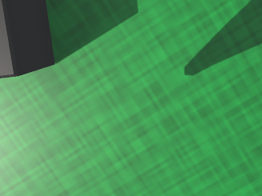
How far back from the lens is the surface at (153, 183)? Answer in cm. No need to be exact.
Around 21 cm.
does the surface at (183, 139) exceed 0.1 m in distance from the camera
Yep.
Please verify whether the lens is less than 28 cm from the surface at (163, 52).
Yep.
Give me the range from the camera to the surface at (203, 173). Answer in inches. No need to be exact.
Around 8 in.
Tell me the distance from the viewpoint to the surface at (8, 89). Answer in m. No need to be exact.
Around 0.20 m.
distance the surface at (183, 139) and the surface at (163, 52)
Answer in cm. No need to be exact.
Around 6 cm.
